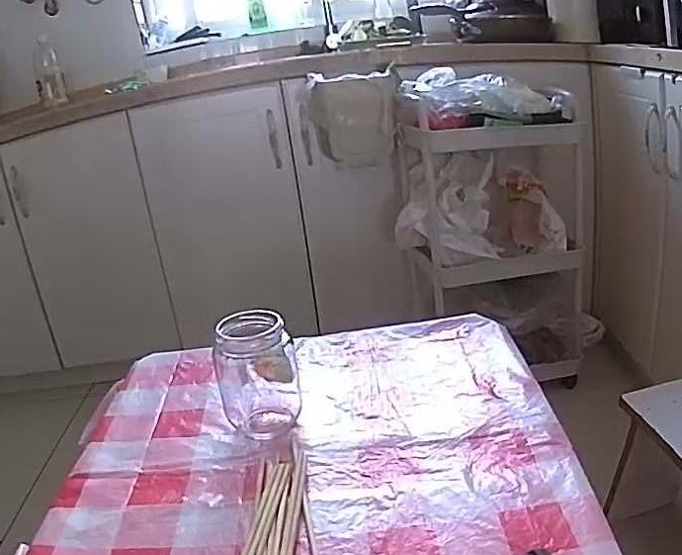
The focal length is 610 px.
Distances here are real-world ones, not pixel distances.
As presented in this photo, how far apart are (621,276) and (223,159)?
974mm

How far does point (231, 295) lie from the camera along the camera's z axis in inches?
60.75

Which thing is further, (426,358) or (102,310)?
(102,310)

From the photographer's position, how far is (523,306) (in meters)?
1.350

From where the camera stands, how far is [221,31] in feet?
6.069

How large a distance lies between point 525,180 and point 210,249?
0.779 m

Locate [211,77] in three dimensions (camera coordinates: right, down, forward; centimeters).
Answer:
(-28.6, -47.4, 134.6)

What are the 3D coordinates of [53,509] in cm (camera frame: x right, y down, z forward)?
(-27.5, 21.8, 50.7)

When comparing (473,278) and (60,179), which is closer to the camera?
(473,278)

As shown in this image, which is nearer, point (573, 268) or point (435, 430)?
point (435, 430)

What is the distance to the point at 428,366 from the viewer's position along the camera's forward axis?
70.4 cm

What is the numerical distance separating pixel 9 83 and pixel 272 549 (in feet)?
6.269

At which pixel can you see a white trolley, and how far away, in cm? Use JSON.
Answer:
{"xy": [491, 224], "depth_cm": 132.6}

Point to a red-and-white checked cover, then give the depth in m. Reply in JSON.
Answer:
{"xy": [414, 520], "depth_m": 0.470}

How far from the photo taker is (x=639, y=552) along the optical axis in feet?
2.942

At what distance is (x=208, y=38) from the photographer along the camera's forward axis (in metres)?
1.821

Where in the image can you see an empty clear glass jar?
(255, 374)

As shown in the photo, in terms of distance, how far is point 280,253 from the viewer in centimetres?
150.3

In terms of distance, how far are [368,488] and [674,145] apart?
0.922 m

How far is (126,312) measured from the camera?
1.549 m
